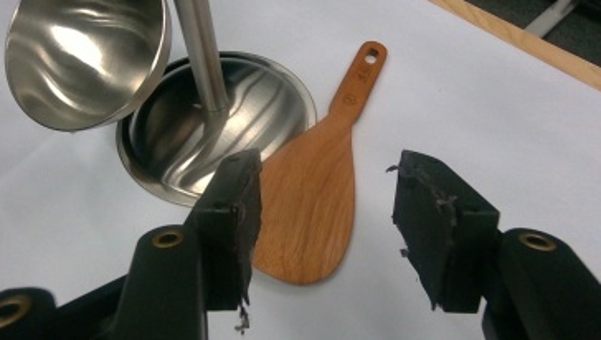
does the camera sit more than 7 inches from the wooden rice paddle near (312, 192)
Yes
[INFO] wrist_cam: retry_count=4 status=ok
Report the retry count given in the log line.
The retry count is 4.
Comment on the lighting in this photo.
The scene is lit well enough to see everything clearly, with bright reflections on the shiny metal.
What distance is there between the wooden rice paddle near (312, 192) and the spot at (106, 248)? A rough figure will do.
Roughly 5 inches.
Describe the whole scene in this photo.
A wooden paddle with a hole in its handle lies on a white surface beside shiny metal utensils, including a round bowl-shaped piece at the upper left. Two dark gripper fingers with worn, ragged pads reach in from the bottom of the view. A strip of light wood and a darker area show in the upper right corner.
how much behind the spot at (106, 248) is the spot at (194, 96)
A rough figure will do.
Close to 2 inches.
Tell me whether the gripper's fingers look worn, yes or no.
Yes, the pads on the gripper's fingers look torn and ragged.
